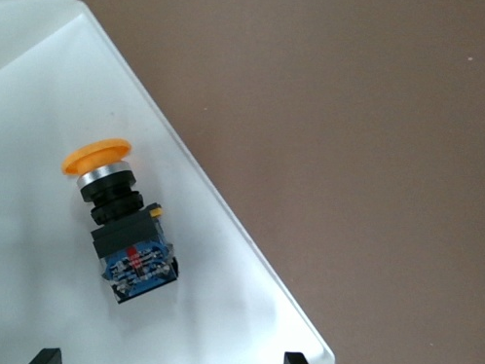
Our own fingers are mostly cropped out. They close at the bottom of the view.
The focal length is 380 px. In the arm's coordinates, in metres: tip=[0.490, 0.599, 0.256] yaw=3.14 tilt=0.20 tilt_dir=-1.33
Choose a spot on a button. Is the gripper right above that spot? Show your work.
Button: at (126, 236)
Where the gripper would land: (185, 335)
Gap right in the picture ≈ -0.027 m
Gap up in the picture ≈ 0.055 m
Picture right, in the arm's axes = (cos(yaw), sin(yaw)) = (cos(3.14), sin(3.14)) = (-1.000, 0.002)
Picture up, in the arm's axes = (-sin(yaw), cos(yaw)) = (-0.002, -1.000)
Move = gap right × picture right + gap up × picture up = -0.027 × (-1.000, 0.002) + 0.055 × (-0.002, -1.000) = (0.027, -0.055) m
New position = tip + move = (0.490, 0.599) + (0.027, -0.055) = (0.517, 0.544) m
Length of the move = √(0.027² + (-0.055)²) = 0.061 m
Lined up (within 0.02 m)? 0.061 ≥ 0.02, so no
